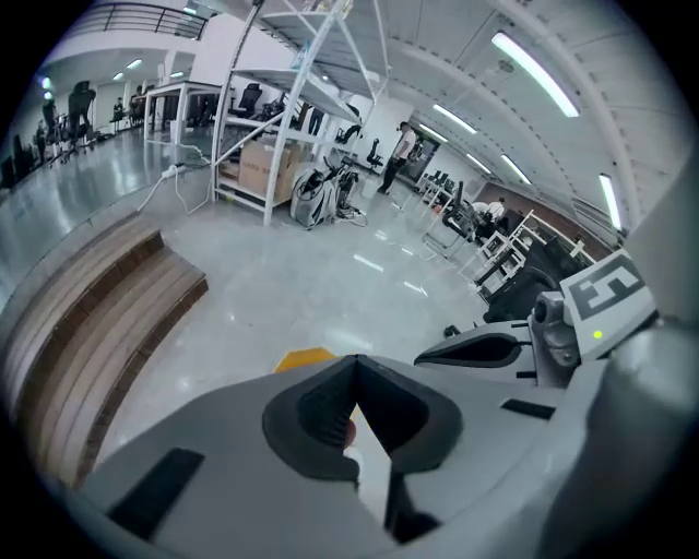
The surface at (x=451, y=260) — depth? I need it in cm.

231.2 cm.

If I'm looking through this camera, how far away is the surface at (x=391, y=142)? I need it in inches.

181.5 in.

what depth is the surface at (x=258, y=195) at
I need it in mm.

1057 mm.

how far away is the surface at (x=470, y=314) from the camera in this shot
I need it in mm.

1461 mm.

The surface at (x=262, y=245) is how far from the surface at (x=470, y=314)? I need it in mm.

1965 mm.

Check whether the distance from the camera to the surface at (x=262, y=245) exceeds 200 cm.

No.

